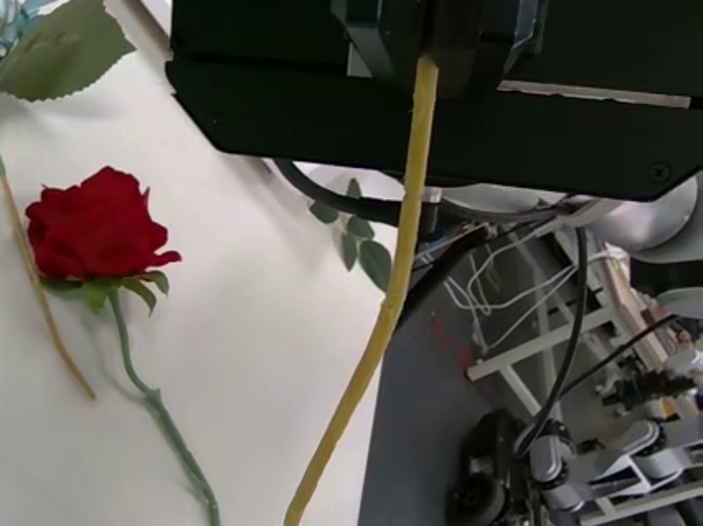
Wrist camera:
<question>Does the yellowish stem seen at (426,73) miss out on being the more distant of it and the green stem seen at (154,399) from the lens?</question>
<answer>Yes</answer>
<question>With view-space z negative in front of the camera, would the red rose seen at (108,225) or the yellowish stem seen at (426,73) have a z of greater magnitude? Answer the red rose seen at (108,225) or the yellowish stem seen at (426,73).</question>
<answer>The red rose</answer>
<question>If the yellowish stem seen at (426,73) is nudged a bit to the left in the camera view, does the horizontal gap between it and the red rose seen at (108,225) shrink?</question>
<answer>Yes</answer>
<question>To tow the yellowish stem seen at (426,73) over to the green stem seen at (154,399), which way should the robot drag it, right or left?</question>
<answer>Left</answer>
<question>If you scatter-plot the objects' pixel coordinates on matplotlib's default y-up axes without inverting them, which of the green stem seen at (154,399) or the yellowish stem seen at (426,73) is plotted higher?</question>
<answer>The green stem</answer>
